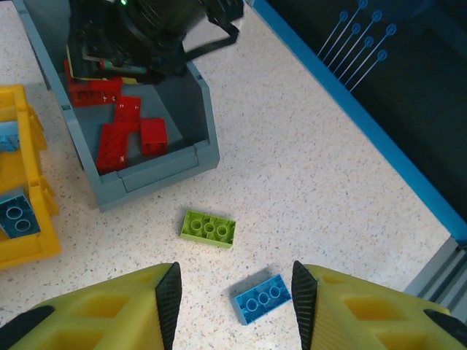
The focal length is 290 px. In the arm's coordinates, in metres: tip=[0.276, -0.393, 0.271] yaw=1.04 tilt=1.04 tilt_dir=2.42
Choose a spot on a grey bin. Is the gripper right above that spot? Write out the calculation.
Grey bin: at (180, 100)
Where the gripper would land: (166, 321)
Error right in the image: about -0.020 m (as if seen from straight overhead; perspective puts the point's pixel right of the landing spot)
Error up in the image: about 0.257 m
Image right, in the arm's axes = (cos(yaw), sin(yaw)) = (cos(1.04), sin(1.04)) = (0.506, 0.862)
Image up, in the arm's axes = (-sin(yaw), cos(yaw)) = (-0.862, 0.506)
Move = error right * image right + error up * image up = -0.020 * (0.506, 0.862) + 0.257 * (-0.862, 0.506) = (-0.232, 0.113) m
New position = tip + move = (0.276, -0.393) + (-0.232, 0.113) = (0.044, -0.280) m
Length of the move = sqrt((-0.232)^2 + 0.113^2) = 0.258 m
Lined up (within 0.02 m)? 0.258 >= 0.02, so no
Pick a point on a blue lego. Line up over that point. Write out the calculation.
Blue lego: at (268, 295)
Where the gripper would land: (166, 321)
Error right in the image: about 0.110 m
Error up in the image: about 0.028 m
Image right, in the arm's axes = (cos(yaw), sin(yaw)) = (cos(1.04), sin(1.04)) = (0.506, 0.862)
Image up, in the arm's axes = (-sin(yaw), cos(yaw)) = (-0.862, 0.506)
Move = error right * image right + error up * image up = 0.110 * (0.506, 0.862) + 0.028 * (-0.862, 0.506) = (0.032, 0.109) m
New position = tip + move = (0.276, -0.393) + (0.032, 0.109) = (0.308, -0.284) m
Length of the move = sqrt(0.032^2 + 0.109^2) = 0.114 m
Lined up to begin with (within 0.02 m)? 0.114 >= 0.02, so no
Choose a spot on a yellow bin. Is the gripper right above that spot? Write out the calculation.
Yellow bin: at (25, 164)
Where the gripper would land: (166, 321)
Error right in the image: about -0.155 m
Error up in the image: about 0.124 m
Image right, in the arm's axes = (cos(yaw), sin(yaw)) = (cos(1.04), sin(1.04)) = (0.506, 0.862)
Image up, in the arm's axes = (-sin(yaw), cos(yaw)) = (-0.862, 0.506)
Move = error right * image right + error up * image up = -0.155 * (0.506, 0.862) + 0.124 * (-0.862, 0.506) = (-0.185, -0.071) m
New position = tip + move = (0.276, -0.393) + (-0.185, -0.071) = (0.091, -0.464) m
Length of the move = sqrt((-0.185)^2 + (-0.071)^2) = 0.198 m
Lined up (within 0.02 m)? 0.198 >= 0.02, so no
